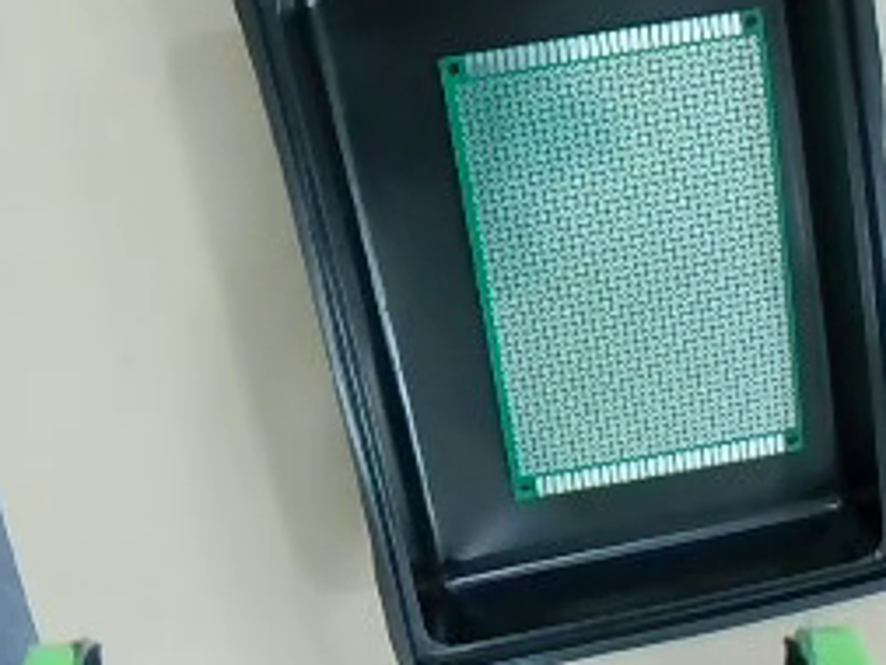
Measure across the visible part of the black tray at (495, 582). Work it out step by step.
Physical size ~ 13.3 cm
Edge pixels: (321, 316), (885, 209)
Apparent size = sqrt((885 - 321)**2 + (316 - 209)**2) = 574 px
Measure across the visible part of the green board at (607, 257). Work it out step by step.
Physical size ~ 7.9 cm
Edge pixels: (476, 280), (783, 228)
Apparent size = sqrt((783 - 476)**2 + (280 - 228)**2) = 311 px
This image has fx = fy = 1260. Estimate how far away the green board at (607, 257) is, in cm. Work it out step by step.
Depth = focal length * physical size / apparent size = 1260 * 7.9 / 311 = 32.0 cm
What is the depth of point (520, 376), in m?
0.322
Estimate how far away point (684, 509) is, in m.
0.334
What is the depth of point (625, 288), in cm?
31.5
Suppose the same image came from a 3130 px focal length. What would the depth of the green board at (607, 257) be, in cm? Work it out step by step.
Depth = focal length * physical size / apparent size = 3130 * 7.9 / 311 = 79.5 cm
